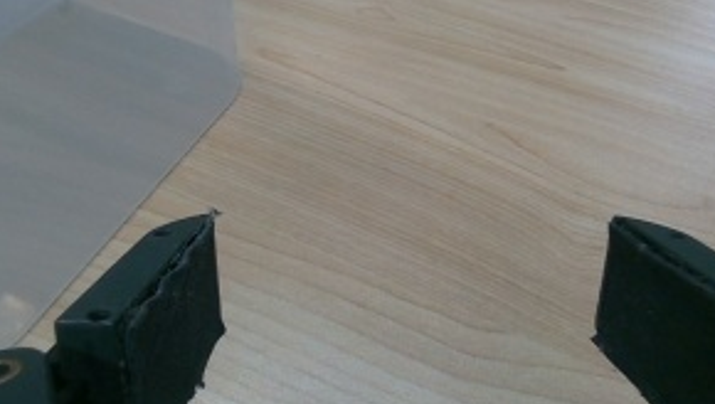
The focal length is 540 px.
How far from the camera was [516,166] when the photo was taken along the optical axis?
0.23 m

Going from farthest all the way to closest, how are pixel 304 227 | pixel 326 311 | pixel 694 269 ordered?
1. pixel 304 227
2. pixel 326 311
3. pixel 694 269

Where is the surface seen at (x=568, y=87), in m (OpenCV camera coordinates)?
(0.103, -0.056, 0.263)

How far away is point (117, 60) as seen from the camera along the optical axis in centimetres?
16.8

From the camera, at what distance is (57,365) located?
0.07 meters

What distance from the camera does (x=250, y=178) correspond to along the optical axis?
216 millimetres

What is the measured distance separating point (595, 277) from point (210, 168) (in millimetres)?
155

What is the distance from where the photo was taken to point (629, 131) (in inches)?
9.68

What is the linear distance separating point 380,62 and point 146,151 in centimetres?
12.3

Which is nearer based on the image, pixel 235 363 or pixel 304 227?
pixel 235 363

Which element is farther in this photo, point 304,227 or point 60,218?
point 304,227

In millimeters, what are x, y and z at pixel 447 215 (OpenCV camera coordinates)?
(35, 5, 210)

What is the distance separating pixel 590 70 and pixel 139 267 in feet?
0.84

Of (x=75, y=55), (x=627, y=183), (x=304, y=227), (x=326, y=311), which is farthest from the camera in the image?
(x=627, y=183)

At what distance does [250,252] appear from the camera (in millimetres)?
195

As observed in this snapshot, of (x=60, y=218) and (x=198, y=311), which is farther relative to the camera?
(x=60, y=218)

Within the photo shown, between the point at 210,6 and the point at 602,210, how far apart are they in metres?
0.17

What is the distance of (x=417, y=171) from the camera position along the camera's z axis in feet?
0.73

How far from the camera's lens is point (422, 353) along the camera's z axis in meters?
0.18

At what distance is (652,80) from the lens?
270 millimetres

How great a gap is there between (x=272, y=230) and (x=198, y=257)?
112 mm

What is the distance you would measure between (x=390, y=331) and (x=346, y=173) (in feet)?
0.23

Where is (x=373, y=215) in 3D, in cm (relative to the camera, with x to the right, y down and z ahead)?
(0.6, 0.5, 20.8)
